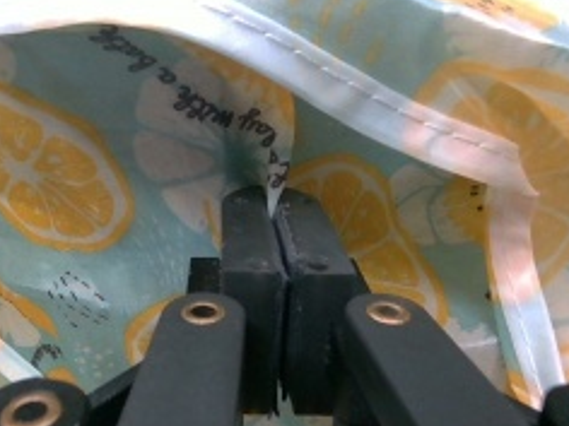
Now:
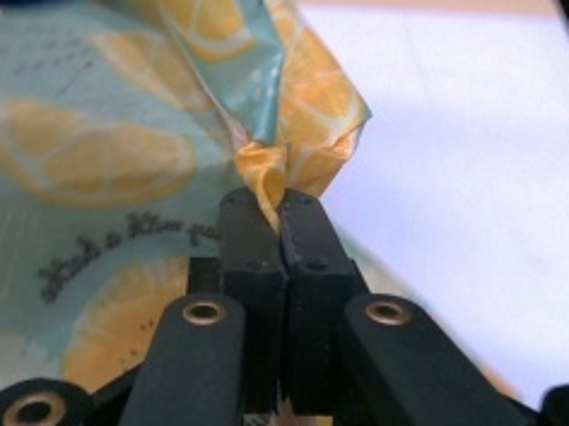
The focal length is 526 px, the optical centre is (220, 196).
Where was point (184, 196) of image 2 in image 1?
moved
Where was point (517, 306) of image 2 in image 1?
out of view
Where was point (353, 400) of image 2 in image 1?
on the gripper
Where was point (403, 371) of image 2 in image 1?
on the gripper
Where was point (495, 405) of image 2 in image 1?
on the gripper
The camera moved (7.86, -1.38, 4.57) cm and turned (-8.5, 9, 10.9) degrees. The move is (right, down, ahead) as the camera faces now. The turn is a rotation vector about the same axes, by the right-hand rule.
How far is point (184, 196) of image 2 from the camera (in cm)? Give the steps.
In image 1: it moved, so can't triangulate
Depth ≈ 11.3 cm
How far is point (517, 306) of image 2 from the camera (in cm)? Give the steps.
In image 1: out of view, so can't triangulate
Depth ≈ 19.2 cm
